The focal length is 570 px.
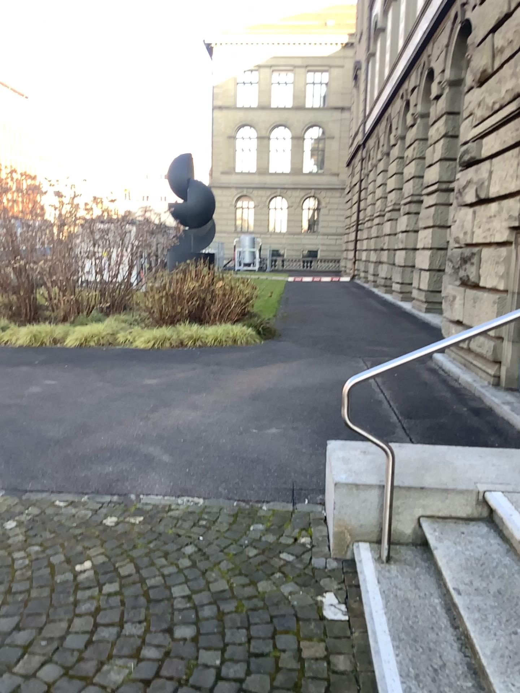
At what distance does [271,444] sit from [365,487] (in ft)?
6.28

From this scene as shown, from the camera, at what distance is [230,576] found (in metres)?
2.88

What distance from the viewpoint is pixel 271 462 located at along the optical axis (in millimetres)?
4473

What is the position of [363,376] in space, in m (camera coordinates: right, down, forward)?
(0.48, 0.17, 2.62)

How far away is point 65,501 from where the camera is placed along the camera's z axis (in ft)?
12.4

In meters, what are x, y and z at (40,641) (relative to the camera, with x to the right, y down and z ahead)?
(-0.90, 1.25, 2.36)

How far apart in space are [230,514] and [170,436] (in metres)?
1.52

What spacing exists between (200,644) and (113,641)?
0.36 m

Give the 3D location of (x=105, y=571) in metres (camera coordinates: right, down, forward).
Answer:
(-0.78, 1.19, 2.93)

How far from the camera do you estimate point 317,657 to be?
7.58ft

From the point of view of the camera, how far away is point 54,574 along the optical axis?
290 centimetres

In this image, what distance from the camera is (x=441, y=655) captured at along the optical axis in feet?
7.12

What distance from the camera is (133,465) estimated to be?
4.38 meters

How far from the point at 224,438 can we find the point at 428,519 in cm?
231

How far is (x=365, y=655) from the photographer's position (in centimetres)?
233

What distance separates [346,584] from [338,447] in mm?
802

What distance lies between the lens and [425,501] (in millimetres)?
2926
